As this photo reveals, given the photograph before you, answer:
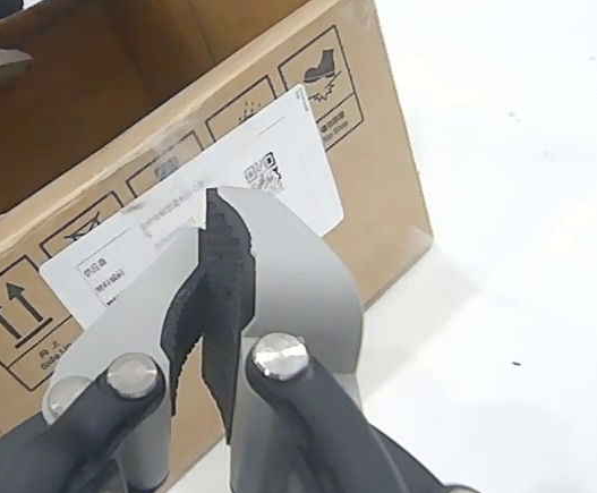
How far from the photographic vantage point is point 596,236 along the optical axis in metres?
0.302

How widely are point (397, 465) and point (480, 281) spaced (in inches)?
9.24

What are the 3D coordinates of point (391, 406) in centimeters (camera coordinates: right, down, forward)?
(4.1, 7.8, 26.5)

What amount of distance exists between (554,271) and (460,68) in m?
0.219

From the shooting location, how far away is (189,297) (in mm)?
103

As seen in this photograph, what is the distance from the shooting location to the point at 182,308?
0.100 meters

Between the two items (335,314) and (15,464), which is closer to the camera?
(15,464)

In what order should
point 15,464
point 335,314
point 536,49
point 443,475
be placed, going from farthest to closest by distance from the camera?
point 536,49 > point 443,475 > point 335,314 > point 15,464

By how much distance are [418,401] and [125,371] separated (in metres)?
0.205

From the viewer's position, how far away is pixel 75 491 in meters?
0.068

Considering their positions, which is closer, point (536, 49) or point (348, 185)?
point (348, 185)

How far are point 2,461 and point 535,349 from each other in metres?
0.247

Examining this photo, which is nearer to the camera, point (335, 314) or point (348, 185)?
point (335, 314)

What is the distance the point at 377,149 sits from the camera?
0.844 ft

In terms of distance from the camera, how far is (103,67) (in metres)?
0.371

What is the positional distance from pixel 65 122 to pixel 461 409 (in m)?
0.310

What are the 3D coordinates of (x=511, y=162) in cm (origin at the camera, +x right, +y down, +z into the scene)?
(13.0, -5.0, 35.8)

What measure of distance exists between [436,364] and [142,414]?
217 mm

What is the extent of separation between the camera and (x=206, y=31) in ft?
1.026

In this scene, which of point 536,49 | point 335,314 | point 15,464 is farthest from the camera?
point 536,49

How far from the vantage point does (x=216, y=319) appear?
0.108 m

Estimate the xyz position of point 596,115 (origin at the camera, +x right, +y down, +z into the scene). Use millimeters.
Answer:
(186, -81, 366)

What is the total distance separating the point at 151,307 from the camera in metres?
0.100
